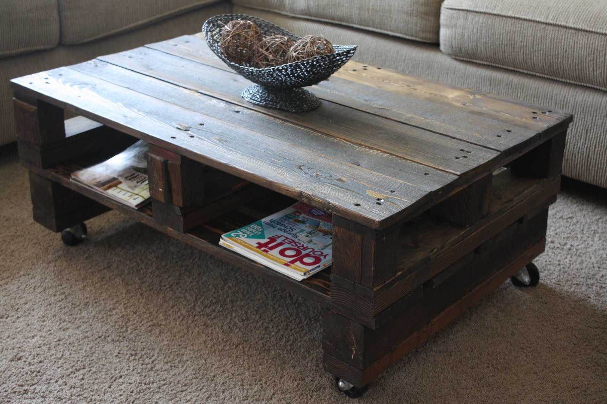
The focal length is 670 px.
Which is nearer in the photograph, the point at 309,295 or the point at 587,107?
the point at 309,295

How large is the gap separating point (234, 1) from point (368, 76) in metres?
1.11

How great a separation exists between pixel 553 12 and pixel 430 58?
39cm

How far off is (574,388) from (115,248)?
1.01m

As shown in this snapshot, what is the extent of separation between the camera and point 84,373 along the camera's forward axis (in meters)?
1.17

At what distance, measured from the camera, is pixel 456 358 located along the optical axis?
1205mm

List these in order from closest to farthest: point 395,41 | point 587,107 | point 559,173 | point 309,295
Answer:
point 309,295
point 559,173
point 587,107
point 395,41

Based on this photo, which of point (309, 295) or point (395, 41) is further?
point (395, 41)

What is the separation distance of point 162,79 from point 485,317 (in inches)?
32.9

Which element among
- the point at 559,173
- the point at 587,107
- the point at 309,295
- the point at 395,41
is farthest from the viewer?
the point at 395,41

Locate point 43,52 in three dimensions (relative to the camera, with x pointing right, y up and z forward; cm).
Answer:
(-77, 44, 198)

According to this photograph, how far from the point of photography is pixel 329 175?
1.03 metres

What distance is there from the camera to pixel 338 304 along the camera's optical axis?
1036 millimetres

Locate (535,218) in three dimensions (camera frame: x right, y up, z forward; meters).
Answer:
(0.47, -0.03, 1.36)

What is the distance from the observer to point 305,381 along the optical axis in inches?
45.3

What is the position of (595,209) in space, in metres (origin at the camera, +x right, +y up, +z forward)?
(0.74, -0.02, 1.70)

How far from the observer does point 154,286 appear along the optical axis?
1407mm

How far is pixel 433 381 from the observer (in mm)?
1150

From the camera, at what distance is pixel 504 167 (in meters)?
1.39

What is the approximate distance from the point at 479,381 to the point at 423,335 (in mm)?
121

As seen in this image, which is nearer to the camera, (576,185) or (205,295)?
(205,295)

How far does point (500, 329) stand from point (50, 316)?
2.88 ft

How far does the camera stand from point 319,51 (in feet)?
4.10
